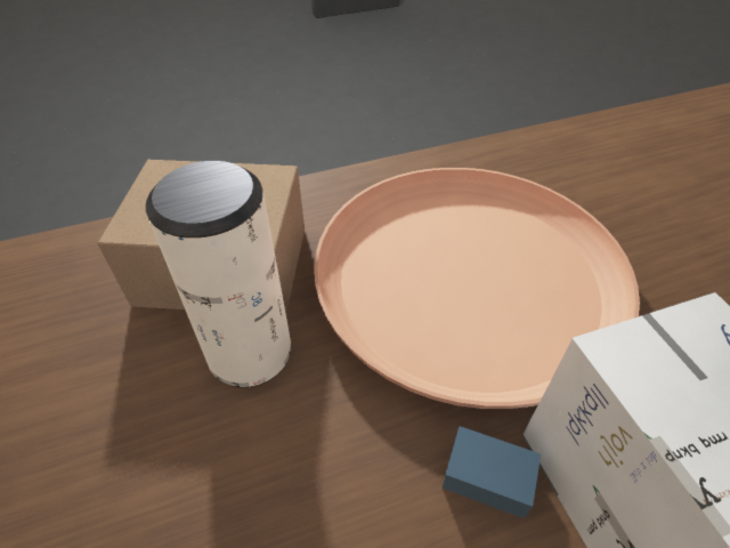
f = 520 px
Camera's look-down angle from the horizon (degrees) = 48
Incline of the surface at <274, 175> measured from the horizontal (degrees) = 0
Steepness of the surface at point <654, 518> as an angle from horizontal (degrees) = 90
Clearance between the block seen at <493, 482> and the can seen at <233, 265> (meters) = 0.112
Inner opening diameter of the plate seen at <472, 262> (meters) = 0.215
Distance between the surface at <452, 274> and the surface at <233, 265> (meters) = 0.184
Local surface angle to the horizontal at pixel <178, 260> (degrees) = 90
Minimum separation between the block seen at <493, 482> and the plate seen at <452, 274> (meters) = 0.012
